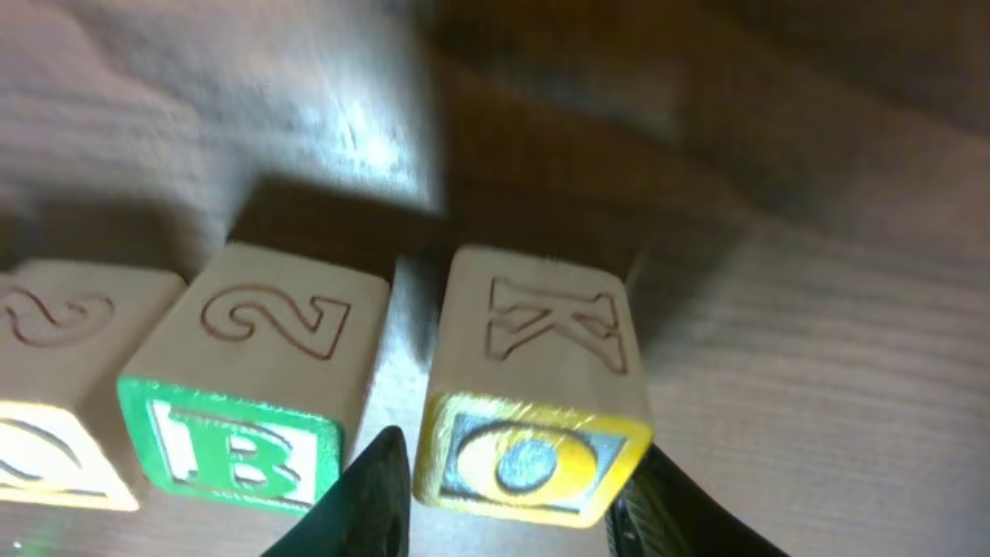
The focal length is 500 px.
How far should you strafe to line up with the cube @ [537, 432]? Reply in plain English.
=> The lateral offset of the cube @ [537, 432] from the gripper fingertips is 0.7 cm right.
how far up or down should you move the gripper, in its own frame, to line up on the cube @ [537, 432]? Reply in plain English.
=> The gripper's vertical error to the cube @ [537, 432], expressed in its own frame, is 2.5 cm up.
